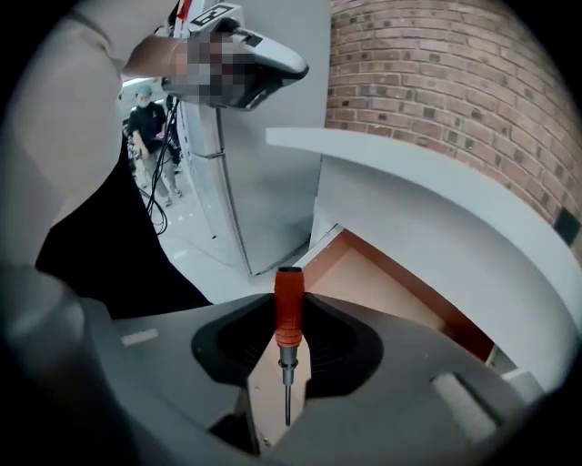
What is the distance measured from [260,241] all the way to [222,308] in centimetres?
60.3

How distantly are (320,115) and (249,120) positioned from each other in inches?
15.01

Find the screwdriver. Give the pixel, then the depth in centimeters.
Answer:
(288,305), 9.7 centimeters

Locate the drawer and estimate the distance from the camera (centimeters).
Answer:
[382,282], 21.2 centimeters

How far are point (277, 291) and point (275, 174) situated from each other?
500mm

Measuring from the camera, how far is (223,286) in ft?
2.61

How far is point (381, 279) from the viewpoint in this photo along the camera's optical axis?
21.5cm

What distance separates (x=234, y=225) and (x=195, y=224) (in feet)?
3.12

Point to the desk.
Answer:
(436,182)

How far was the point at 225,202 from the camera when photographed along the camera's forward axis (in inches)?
16.54

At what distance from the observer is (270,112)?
369 millimetres

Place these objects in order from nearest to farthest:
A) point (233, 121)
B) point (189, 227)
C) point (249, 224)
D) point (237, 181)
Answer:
point (233, 121)
point (237, 181)
point (249, 224)
point (189, 227)

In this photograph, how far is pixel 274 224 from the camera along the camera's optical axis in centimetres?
66.5

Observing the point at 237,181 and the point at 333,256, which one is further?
the point at 237,181

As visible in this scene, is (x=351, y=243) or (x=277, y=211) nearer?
(x=351, y=243)

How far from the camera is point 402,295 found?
0.19 meters

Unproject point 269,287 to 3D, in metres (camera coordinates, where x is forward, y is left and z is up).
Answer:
(0.800, 0.144, -0.364)

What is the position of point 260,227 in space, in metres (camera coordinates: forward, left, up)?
(0.607, 0.146, 0.001)

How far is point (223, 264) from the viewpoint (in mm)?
889

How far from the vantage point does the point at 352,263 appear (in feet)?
0.81
